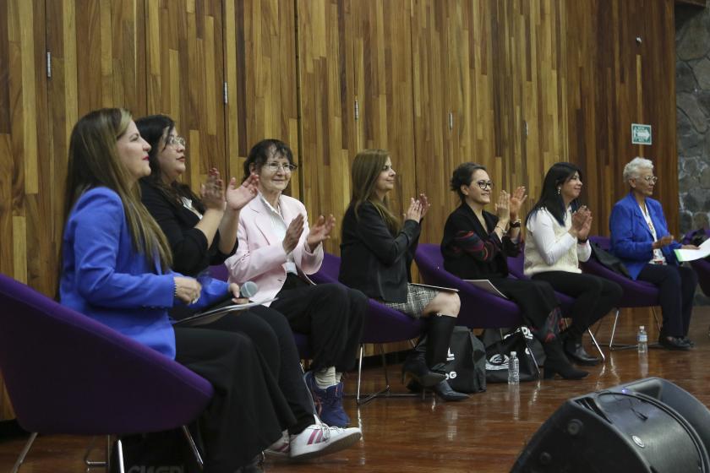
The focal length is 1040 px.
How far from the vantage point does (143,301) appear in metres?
2.95

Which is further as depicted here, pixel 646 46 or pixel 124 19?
pixel 646 46

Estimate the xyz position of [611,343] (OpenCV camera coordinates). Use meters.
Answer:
(1.87, 0.78, 7.55)

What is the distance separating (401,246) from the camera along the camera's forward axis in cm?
524

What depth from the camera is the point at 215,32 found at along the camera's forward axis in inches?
231

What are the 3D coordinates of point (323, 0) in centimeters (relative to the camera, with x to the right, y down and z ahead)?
(-20, -152, 666)

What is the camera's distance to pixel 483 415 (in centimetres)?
490

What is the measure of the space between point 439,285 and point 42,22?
8.44ft

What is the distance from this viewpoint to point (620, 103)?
33.8 feet

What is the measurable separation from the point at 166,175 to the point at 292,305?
96cm

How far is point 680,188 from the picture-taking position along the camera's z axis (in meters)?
11.7

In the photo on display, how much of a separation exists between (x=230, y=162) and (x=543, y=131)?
3.95 m

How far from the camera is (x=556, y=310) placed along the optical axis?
20.3ft

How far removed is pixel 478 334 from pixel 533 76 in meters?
2.39

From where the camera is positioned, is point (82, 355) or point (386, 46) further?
point (386, 46)

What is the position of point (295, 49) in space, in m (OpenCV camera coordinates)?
(-0.37, -1.16, 6.43)

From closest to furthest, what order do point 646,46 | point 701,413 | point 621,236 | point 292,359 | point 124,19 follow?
point 701,413 → point 292,359 → point 124,19 → point 621,236 → point 646,46

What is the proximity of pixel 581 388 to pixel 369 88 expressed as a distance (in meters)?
2.58

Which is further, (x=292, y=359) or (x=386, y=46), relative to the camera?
(x=386, y=46)

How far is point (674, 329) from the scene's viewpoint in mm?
7387

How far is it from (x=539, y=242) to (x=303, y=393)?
10.1ft

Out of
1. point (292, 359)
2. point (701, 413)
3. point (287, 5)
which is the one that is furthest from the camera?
point (287, 5)

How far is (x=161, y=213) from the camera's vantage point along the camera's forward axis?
144 inches
